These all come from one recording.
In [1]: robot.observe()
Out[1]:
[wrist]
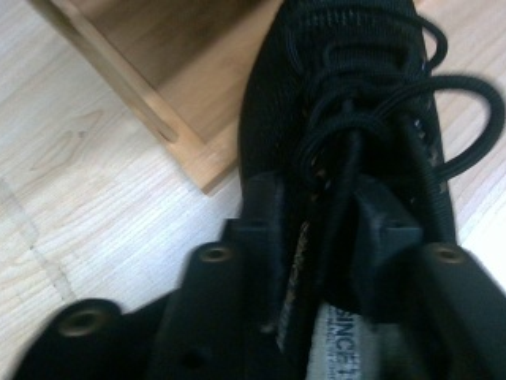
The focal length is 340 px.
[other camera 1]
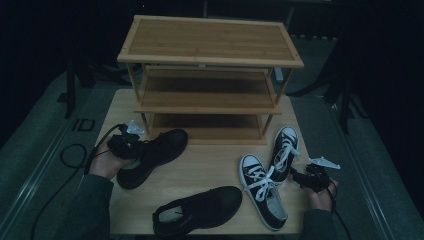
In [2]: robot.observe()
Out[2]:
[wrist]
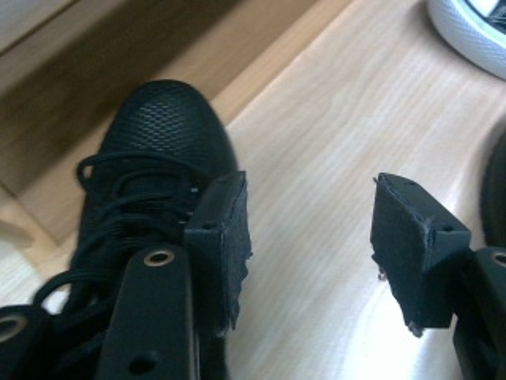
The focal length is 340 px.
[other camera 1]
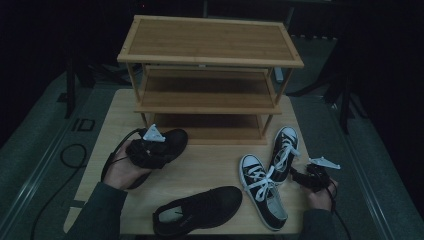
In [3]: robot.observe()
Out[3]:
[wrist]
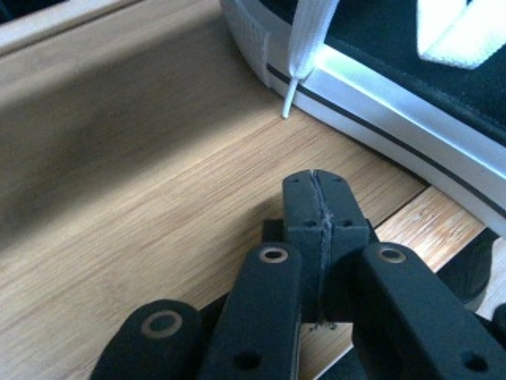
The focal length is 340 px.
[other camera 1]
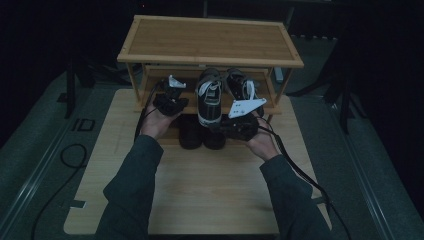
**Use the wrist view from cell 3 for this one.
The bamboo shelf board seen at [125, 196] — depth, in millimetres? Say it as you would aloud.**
One hundred twenty-seven millimetres.

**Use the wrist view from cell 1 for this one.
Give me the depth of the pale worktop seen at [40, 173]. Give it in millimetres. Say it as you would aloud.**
Two hundred forty millimetres.

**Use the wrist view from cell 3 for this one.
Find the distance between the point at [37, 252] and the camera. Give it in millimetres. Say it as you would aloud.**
One hundred nineteen millimetres.

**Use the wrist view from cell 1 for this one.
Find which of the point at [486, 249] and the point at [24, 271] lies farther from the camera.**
The point at [24, 271].

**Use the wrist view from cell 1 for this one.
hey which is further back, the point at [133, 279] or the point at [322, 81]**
The point at [133, 279].

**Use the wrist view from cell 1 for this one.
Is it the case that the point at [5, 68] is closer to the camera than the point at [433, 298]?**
No.

